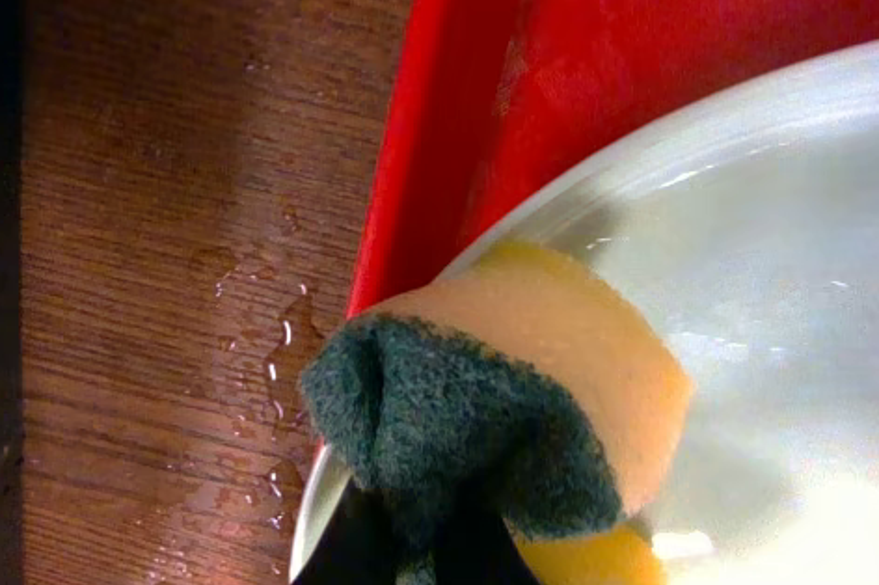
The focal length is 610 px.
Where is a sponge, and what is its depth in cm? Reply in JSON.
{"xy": [498, 390], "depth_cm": 7.0}
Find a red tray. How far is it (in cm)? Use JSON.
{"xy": [589, 23], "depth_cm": 9.1}
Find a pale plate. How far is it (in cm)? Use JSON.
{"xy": [790, 218], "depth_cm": 9.2}
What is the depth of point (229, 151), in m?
0.105
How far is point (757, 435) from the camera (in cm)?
10.4
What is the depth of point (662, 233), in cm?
9.5
